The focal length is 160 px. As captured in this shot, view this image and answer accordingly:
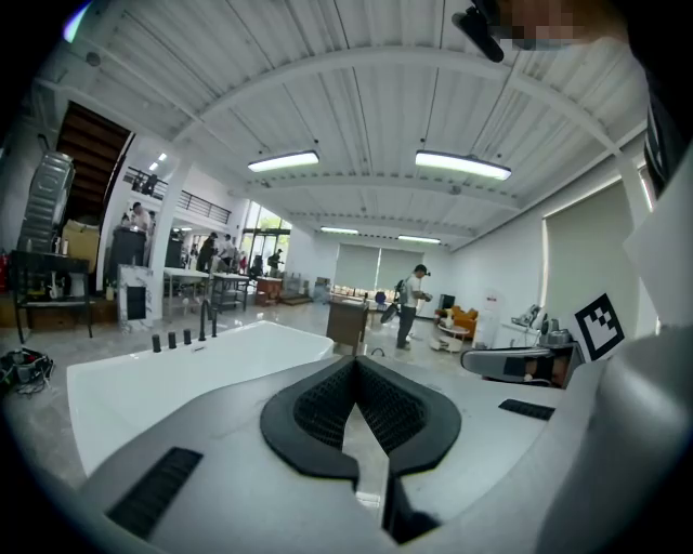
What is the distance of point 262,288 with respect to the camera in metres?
4.073

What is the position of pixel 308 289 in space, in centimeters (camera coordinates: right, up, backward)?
(-155.5, -42.7, -555.6)

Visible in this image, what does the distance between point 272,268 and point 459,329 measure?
5574 millimetres

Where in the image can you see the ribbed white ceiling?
(357, 99)

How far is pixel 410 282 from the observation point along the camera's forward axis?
2916mm

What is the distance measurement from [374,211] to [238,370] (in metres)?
4.088

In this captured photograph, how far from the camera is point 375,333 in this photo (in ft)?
11.245

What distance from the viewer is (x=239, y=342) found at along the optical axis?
106.6cm

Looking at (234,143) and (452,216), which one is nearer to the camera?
(234,143)

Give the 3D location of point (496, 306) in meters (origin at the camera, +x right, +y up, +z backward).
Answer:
(2.918, -0.606, -2.704)

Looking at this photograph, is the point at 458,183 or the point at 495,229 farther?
the point at 495,229

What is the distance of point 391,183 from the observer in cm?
245.0

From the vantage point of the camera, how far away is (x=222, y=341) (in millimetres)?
908

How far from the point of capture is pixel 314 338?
4.331 ft

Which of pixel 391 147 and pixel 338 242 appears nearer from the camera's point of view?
pixel 391 147

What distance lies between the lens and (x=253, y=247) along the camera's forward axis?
16.768ft

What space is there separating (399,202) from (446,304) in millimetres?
3738

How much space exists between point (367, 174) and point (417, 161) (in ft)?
3.696
